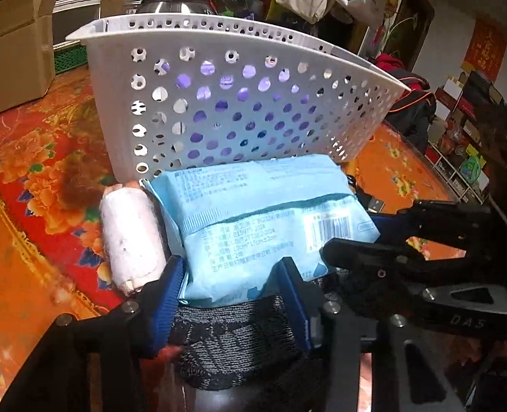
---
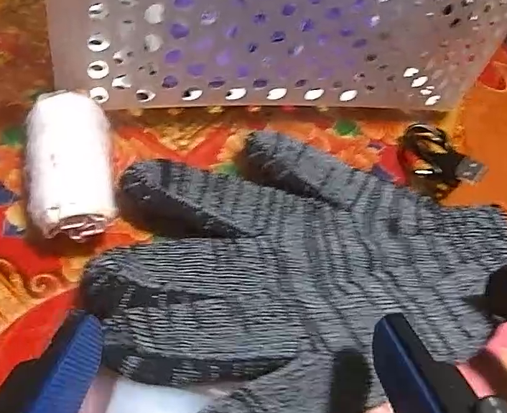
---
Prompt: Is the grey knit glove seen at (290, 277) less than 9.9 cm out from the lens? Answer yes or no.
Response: no

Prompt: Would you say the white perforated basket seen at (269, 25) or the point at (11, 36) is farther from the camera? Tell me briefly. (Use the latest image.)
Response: Farther: the point at (11, 36)

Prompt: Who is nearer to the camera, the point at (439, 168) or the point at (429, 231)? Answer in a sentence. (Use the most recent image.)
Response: The point at (429, 231) sits closer.

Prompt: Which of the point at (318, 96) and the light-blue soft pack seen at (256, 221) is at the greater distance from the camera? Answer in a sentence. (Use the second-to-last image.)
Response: The point at (318, 96) is further.

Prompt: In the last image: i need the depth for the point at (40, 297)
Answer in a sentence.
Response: That's 14.6 cm.

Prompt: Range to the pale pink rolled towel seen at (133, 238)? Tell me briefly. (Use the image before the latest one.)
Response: 11.3 cm, roughly.

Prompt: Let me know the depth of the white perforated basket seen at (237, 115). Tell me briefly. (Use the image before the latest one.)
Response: Roughly 13.3 cm.

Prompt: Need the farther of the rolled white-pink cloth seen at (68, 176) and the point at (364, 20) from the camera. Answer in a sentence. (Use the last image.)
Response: That's the point at (364, 20).

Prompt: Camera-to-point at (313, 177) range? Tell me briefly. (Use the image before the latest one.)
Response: 15.4 cm, roughly.

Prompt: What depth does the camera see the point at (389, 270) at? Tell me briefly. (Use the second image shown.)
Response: Roughly 16.3 cm.

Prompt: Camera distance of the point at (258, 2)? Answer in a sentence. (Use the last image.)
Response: I'd estimate 17.4 cm.

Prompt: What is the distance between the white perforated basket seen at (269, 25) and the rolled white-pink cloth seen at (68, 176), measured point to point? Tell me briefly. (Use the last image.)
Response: Somewhere around 10.8 cm.

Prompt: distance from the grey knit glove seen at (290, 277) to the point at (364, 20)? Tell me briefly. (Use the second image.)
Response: Looks like 12.9 cm.

